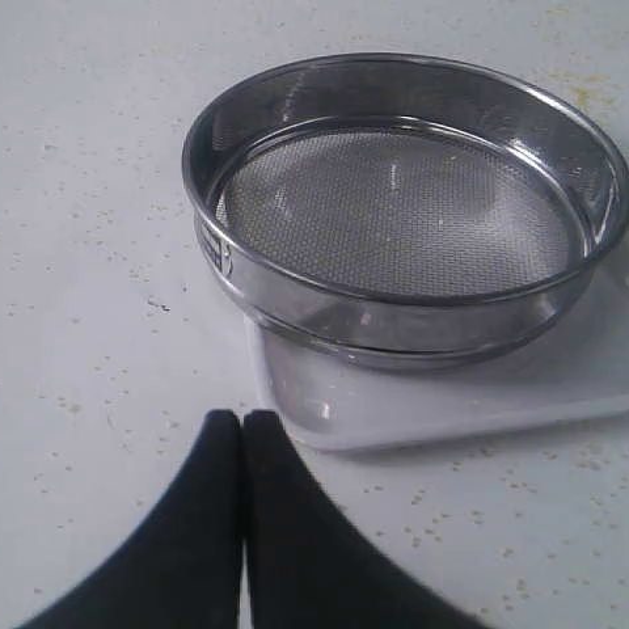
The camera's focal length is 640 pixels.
To end up at the white tray @ column 587, row 370, should the sieve be nudged left or right?
=> Right.
Vertically in the image, from the white tray @ column 587, row 370 to the sieve: up or down?
=> Up.
